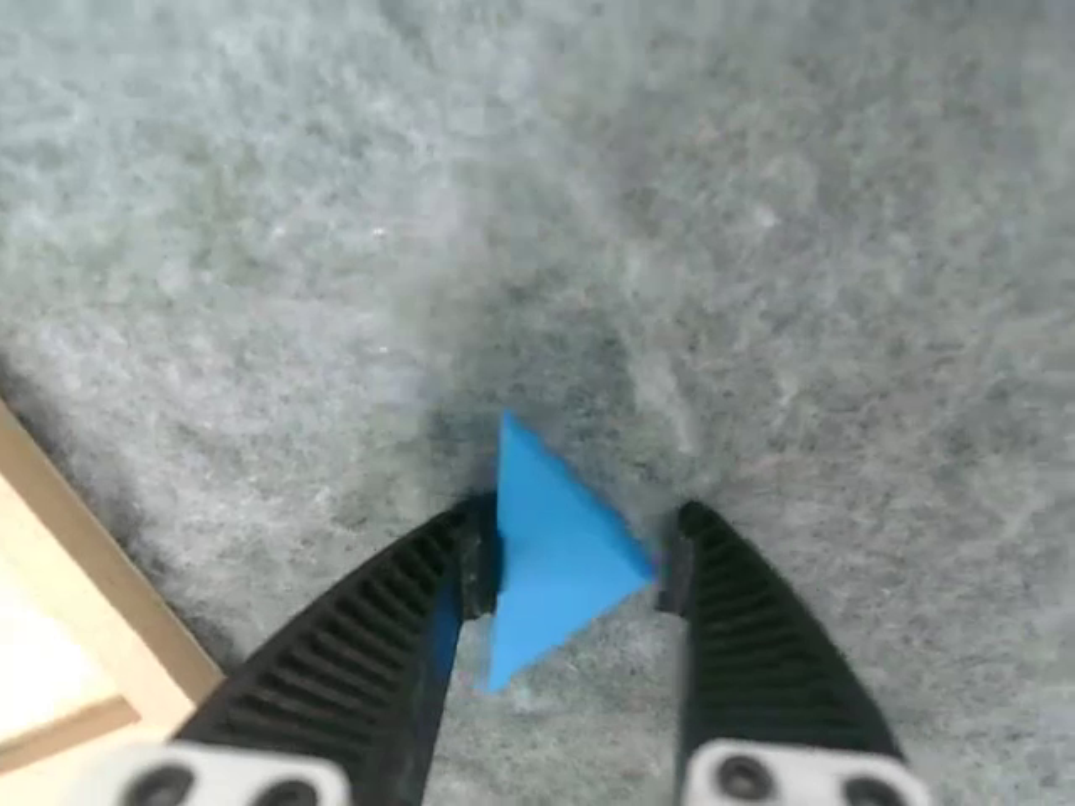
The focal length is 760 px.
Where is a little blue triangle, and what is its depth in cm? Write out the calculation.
Location: (563, 573)
Edges: (500, 551), (649, 558)
Span in pixels = sqrt((649 - 500)^2 + (558 - 551)^2) = 149 px
True span: about 2.4 cm
Depth = focal length * true span / span in pixels = 760 * 2.4 / 149 = 12.2 cm
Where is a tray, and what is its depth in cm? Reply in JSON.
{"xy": [101, 580], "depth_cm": 12.5}
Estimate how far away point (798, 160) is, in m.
0.100
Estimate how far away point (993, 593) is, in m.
0.127
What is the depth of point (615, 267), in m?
0.107
